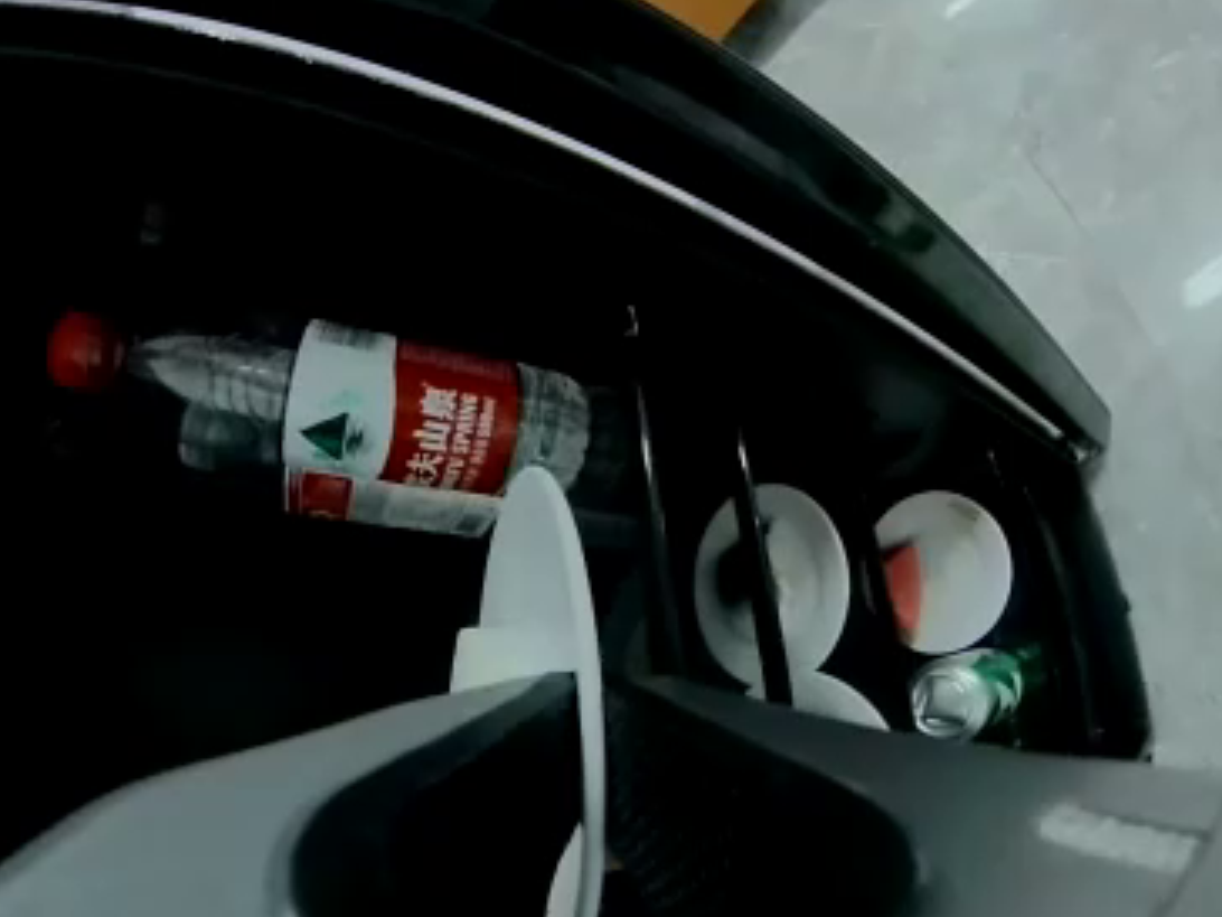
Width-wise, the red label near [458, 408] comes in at 5 cm.
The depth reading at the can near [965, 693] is 28 cm.
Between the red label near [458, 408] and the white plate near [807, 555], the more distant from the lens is the white plate.
